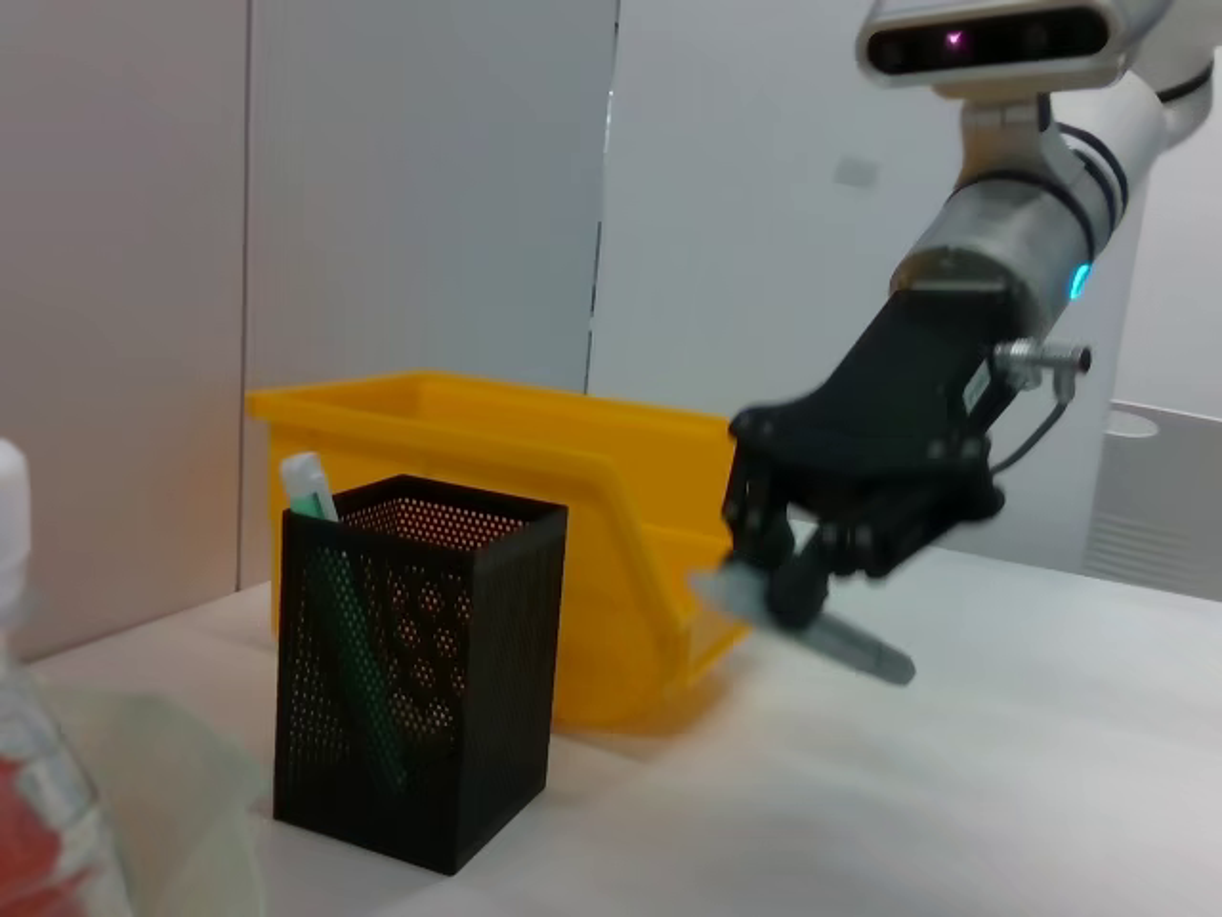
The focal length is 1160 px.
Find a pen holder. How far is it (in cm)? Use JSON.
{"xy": [417, 600], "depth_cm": 36.6}
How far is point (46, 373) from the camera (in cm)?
49.4
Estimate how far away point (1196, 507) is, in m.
1.639
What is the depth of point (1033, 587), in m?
0.762
